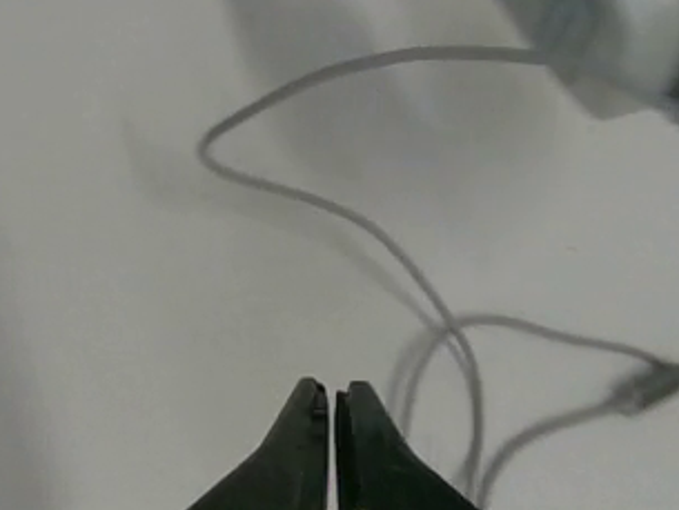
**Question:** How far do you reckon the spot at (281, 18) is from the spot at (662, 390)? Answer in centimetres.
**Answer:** 26.8 centimetres

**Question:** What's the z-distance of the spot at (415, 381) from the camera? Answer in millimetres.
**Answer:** 391 millimetres

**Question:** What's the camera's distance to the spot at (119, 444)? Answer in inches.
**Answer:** 13.1 inches

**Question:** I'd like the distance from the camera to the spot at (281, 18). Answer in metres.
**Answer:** 0.433 metres

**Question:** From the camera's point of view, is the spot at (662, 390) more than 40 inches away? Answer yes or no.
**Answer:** no

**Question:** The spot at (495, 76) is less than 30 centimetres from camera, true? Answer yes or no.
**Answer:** no

